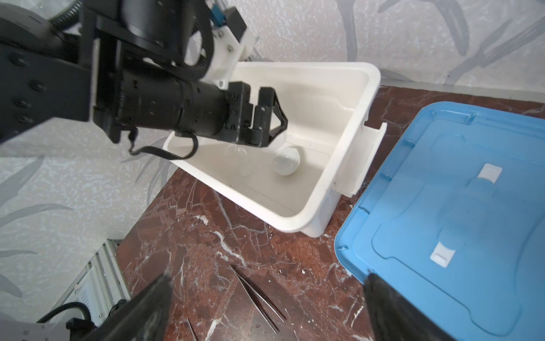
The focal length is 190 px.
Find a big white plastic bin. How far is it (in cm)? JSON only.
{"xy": [326, 93], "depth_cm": 32.0}
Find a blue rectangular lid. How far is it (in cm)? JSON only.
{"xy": [443, 228], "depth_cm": 27.9}
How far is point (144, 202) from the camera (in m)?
0.647
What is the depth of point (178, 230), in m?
0.498
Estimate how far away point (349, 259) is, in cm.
31.2
